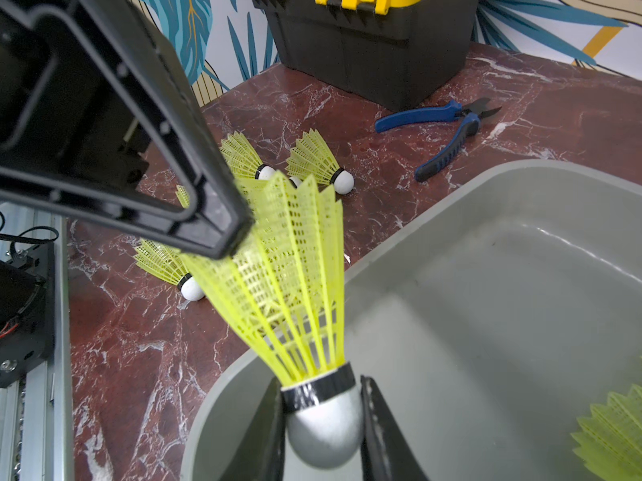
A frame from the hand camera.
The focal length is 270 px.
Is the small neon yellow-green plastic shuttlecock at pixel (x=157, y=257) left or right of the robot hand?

left

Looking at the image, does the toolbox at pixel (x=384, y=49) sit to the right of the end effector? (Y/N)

Y.

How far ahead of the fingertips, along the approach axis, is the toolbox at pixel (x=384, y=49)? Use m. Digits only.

0.335

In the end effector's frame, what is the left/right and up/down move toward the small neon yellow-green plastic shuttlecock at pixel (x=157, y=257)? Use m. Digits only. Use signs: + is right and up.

[-0.175, -0.058]

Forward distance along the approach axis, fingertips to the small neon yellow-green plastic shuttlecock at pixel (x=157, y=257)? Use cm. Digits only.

18.2

